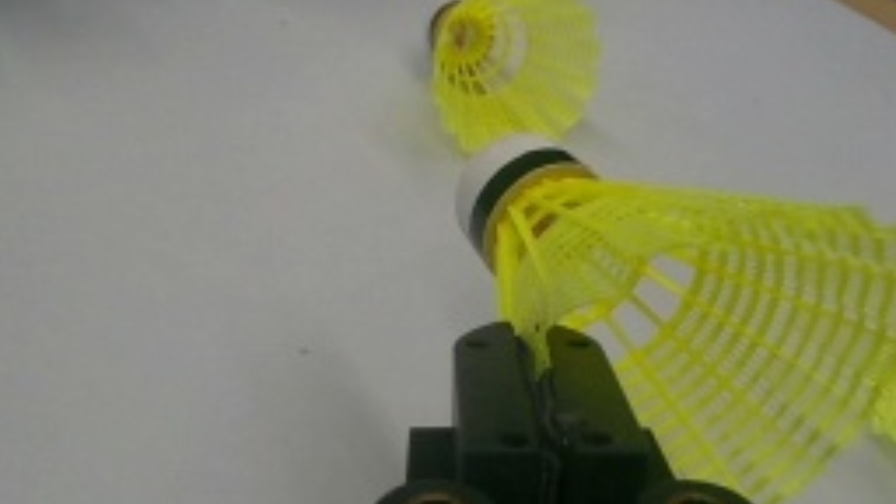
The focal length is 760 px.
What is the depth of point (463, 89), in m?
0.282
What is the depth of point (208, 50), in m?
0.308
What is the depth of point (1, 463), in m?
0.179
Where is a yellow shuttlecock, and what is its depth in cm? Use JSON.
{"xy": [512, 36], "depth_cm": 28.1}
